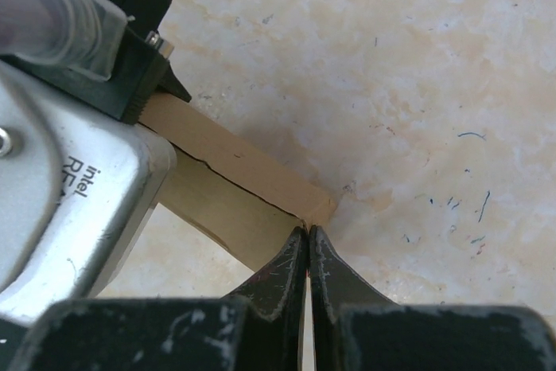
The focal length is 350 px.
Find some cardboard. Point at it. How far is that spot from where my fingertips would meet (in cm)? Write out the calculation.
Where the fingertips would meet: at (309, 233), depth: about 14.9 cm
Cardboard: at (232, 191), depth: about 16.8 cm
Ahead = object depth - fingertip depth = 16.8 - 14.9 = 1.9 cm
Right of the fingertips: about -3.8 cm
Down from the fingertips: about -1.8 cm
Distance = sqrt(ahead^2 + right^2 + down^2) = sqrt(1.9^2 + (-3.8)^2 + (-1.8)^2) = 4.6 cm
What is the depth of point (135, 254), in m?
0.280
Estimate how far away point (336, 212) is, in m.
0.269
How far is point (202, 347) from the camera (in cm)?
3.1
